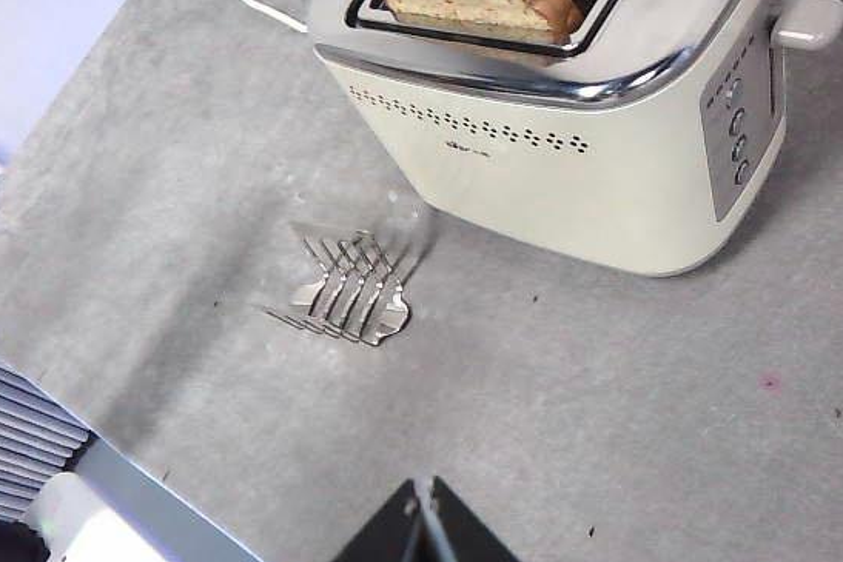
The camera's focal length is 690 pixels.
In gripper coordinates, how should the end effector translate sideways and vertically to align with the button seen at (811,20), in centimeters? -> 17.8 cm right, then 10.3 cm up
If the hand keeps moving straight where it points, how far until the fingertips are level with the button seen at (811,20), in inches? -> 9.9 in
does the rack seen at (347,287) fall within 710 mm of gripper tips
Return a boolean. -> true
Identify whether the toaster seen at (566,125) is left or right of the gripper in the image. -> right
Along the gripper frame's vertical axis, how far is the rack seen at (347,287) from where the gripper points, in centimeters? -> 7.1 cm down
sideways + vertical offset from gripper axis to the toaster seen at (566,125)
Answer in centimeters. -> 6.6 cm right, then 5.8 cm up
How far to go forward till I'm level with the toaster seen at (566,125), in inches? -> 9.4 in
